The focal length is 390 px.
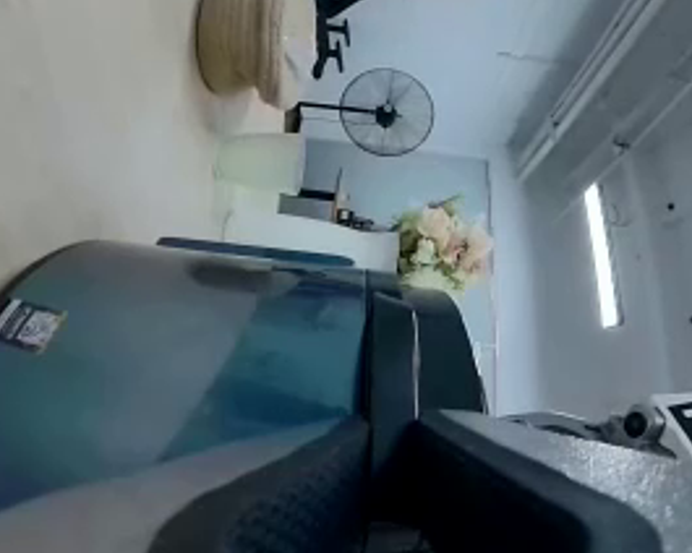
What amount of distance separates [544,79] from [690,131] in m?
1.526

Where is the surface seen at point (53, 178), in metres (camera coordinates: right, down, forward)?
(-0.171, -0.051, 0.199)

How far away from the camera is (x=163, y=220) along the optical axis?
13.72 inches

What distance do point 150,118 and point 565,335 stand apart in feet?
14.340

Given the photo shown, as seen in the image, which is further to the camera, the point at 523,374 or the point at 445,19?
the point at 523,374

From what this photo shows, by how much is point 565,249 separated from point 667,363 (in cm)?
182.3

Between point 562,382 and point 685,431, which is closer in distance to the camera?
point 685,431

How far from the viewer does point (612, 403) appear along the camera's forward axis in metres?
3.438

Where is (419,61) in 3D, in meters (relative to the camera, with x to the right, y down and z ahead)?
(0.678, -2.051, 3.347)

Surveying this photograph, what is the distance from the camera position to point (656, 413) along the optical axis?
22.0 cm

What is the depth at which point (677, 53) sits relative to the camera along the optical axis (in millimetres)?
2373

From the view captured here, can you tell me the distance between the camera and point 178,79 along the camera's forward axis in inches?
12.80

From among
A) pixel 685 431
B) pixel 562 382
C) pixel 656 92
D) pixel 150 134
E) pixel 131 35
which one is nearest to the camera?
pixel 685 431

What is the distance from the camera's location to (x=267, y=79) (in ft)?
1.142

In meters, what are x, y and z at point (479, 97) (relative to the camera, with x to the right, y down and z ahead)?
(1.391, -1.870, 3.698)

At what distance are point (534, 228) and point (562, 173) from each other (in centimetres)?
84.9

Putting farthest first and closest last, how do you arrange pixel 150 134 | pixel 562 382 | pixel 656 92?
pixel 562 382 > pixel 656 92 > pixel 150 134

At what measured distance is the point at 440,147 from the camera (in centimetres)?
449.6

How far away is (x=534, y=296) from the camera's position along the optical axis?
3.930 meters

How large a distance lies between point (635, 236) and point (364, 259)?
398.8cm

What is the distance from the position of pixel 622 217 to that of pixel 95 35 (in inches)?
173.11

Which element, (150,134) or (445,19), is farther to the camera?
(445,19)

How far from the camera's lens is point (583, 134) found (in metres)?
3.727
